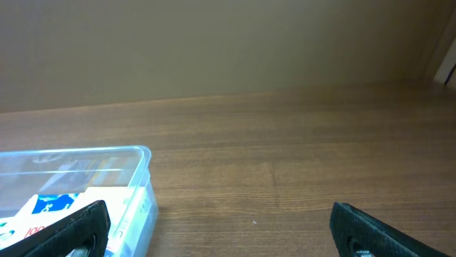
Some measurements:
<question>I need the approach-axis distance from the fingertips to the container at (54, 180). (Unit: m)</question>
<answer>0.183m.</answer>
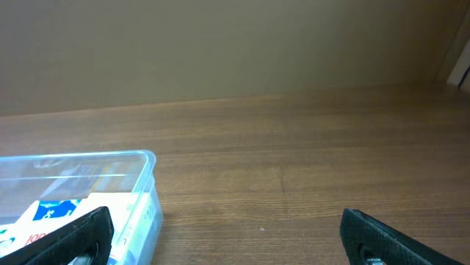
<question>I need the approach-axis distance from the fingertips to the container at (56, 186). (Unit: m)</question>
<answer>0.183m.</answer>
